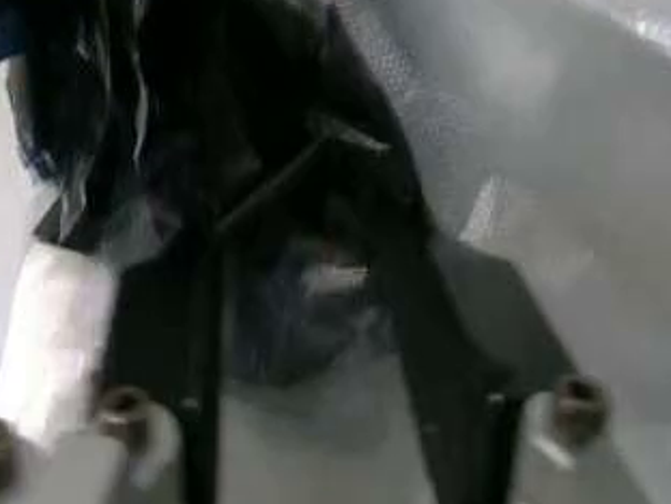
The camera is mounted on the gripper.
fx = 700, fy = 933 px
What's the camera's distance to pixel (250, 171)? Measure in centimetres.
12.4

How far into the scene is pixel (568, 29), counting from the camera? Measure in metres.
0.109

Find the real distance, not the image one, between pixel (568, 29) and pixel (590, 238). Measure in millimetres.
24

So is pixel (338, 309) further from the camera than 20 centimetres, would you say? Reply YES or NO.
NO.

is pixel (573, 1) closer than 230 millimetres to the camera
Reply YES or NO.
YES.

